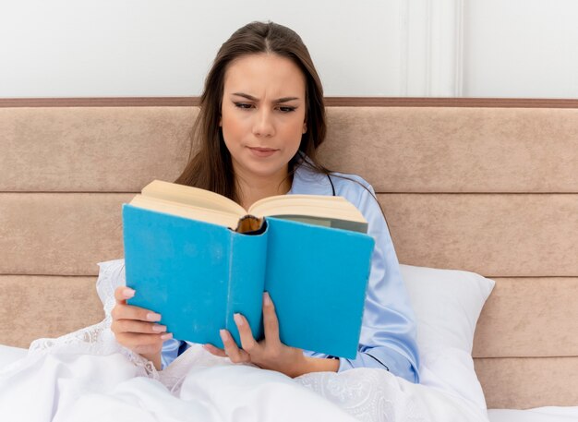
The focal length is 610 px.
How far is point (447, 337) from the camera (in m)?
1.46
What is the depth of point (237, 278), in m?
0.92
